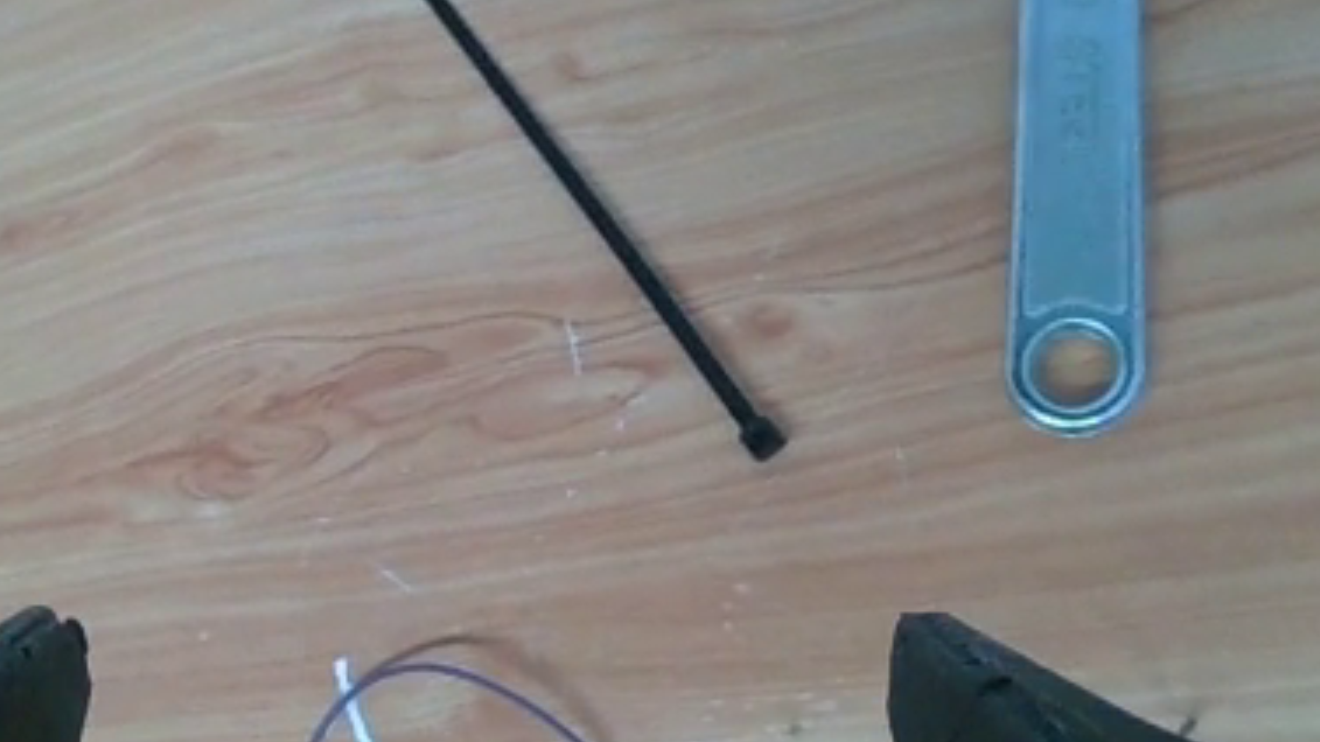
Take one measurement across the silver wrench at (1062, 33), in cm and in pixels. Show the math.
Actual size ~ 2.3 cm
Endpoints: (1020, 33), (1139, 33)
Size in pixels = 1139 - 1020 = 119 px
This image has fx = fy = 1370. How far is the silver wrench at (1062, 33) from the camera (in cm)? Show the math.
Depth = focal length * actual size / size in pixels = 1370 * 2.3 / 119 = 26.5 cm
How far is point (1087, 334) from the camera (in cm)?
27.5
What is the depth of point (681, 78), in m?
0.324
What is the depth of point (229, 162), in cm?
37.3
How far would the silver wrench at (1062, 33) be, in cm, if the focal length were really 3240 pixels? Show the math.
Depth = focal length * actual size / size in pixels = 3240 * 2.3 / 119 = 62.6 cm
